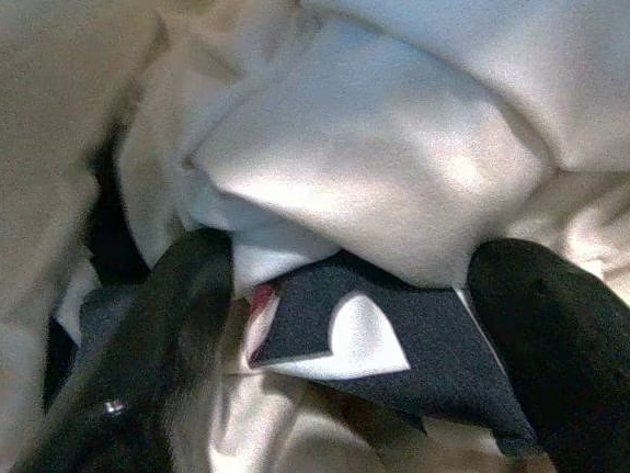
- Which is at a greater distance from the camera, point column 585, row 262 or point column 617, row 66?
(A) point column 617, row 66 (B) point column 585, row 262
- (B) point column 585, row 262
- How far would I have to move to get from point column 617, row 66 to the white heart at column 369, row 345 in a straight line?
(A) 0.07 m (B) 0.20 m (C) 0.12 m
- (A) 0.07 m
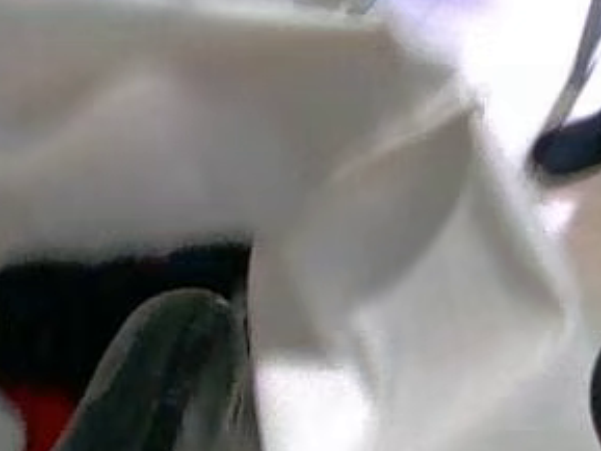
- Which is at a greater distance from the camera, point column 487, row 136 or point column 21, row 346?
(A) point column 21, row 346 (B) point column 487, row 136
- (A) point column 21, row 346
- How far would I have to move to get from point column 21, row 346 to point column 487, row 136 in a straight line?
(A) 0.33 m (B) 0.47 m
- (A) 0.33 m
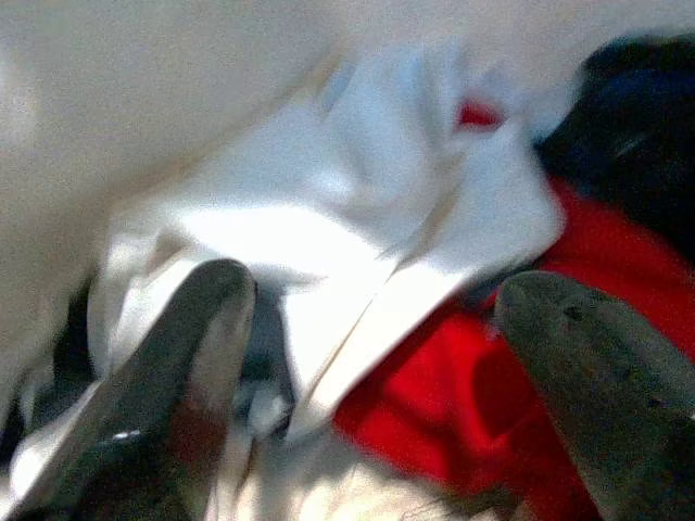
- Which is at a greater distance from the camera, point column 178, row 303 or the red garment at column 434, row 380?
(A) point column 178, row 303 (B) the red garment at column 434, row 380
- (B) the red garment at column 434, row 380
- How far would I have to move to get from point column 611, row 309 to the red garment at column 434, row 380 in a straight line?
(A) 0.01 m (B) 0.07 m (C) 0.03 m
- (B) 0.07 m
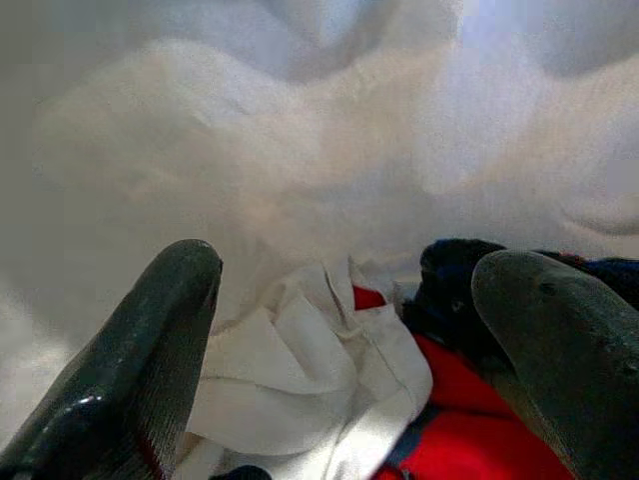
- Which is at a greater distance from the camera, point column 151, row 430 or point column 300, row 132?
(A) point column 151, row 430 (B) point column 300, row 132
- (B) point column 300, row 132
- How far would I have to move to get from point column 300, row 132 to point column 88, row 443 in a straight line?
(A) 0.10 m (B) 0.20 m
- (B) 0.20 m
